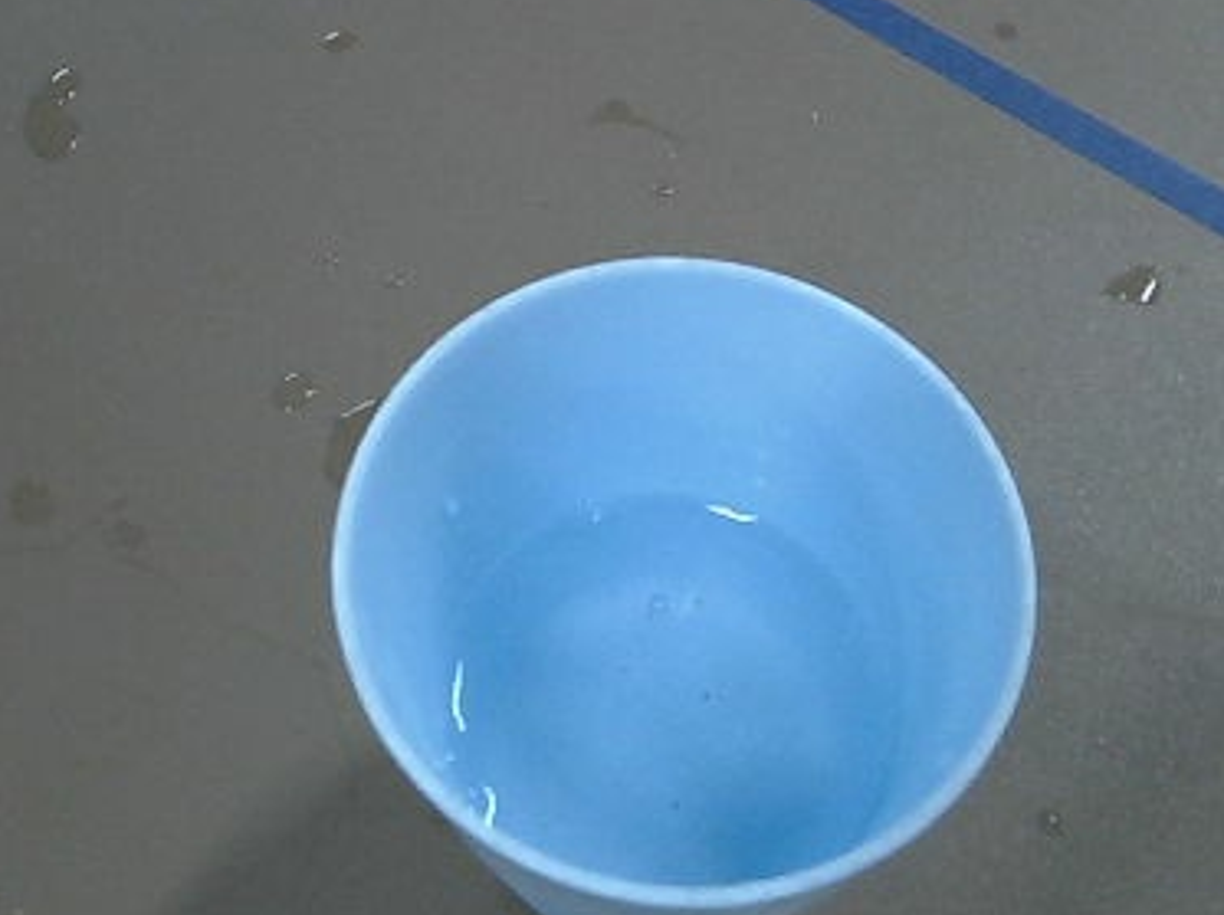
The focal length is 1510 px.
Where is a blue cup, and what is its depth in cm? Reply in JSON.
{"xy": [684, 578], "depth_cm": 23.5}
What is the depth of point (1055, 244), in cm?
28.7
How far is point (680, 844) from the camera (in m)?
0.222
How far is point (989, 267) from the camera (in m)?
0.285
